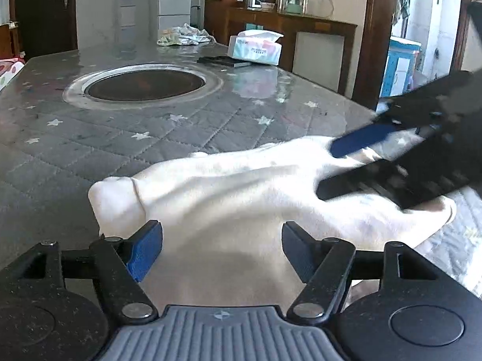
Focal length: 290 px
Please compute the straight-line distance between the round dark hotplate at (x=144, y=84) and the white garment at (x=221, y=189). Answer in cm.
~39.5 cm.
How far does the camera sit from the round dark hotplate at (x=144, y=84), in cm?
~54.3 cm.
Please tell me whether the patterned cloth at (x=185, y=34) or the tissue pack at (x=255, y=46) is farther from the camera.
The patterned cloth.
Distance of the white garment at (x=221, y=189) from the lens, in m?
~0.216 m.
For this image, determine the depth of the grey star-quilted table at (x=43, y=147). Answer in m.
~0.307 m.
